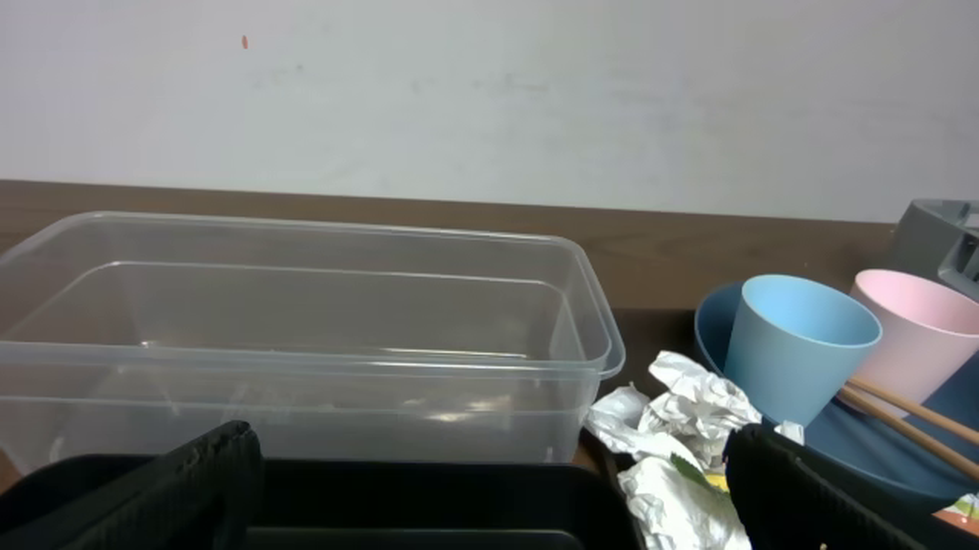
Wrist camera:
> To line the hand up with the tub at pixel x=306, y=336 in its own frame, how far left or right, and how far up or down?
Move the gripper 134 millimeters left and 124 millimeters down.
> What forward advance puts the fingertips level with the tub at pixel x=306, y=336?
230 millimeters.
